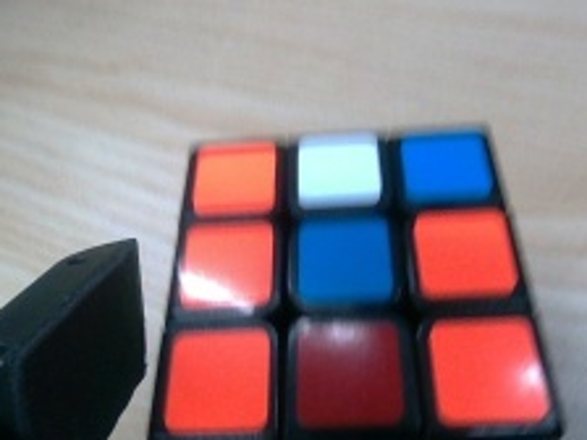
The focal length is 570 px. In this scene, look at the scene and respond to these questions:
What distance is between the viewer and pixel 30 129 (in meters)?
0.203

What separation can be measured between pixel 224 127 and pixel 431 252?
119mm

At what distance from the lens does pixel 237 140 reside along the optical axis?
0.620ft

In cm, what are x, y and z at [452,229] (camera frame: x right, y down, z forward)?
(2.6, 0.2, 9.1)

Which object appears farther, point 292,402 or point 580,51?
point 580,51

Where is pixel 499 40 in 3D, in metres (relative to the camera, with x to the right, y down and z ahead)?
(0.074, -0.065, 0.205)

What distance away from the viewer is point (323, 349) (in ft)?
0.267

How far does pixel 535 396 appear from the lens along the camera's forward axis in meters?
0.074

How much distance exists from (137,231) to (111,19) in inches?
4.37

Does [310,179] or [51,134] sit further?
[51,134]

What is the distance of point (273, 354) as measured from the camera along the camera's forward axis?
82 mm

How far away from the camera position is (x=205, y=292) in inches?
3.50

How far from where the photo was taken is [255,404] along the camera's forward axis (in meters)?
0.078

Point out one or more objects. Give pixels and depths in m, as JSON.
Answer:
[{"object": "puzzle cube", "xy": [355, 286], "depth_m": 0.087}]

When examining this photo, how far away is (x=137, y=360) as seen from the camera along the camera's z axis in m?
0.087

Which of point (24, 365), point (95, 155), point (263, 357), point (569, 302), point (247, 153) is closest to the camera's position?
point (24, 365)

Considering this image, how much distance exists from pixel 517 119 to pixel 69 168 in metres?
0.146

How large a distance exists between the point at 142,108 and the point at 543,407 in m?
0.168
